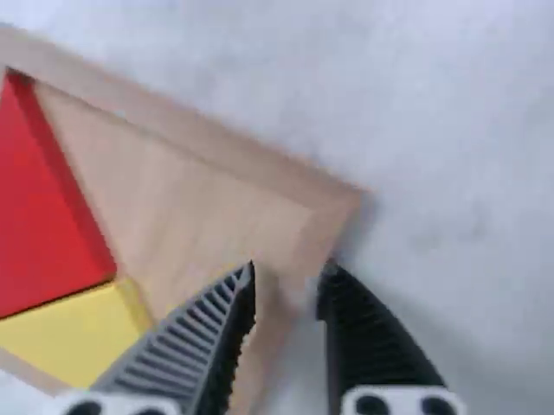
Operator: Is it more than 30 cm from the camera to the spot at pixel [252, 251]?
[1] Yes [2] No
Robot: [2]
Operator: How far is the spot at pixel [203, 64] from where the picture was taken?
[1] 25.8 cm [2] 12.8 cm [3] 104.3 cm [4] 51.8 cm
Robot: [2]
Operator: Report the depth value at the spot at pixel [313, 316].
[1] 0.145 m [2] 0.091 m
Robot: [1]
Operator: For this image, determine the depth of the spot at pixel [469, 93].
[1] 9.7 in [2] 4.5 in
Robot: [2]
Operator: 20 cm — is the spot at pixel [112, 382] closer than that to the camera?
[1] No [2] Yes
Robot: [2]
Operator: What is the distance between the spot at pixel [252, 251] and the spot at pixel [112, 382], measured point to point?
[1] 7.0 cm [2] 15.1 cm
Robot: [1]
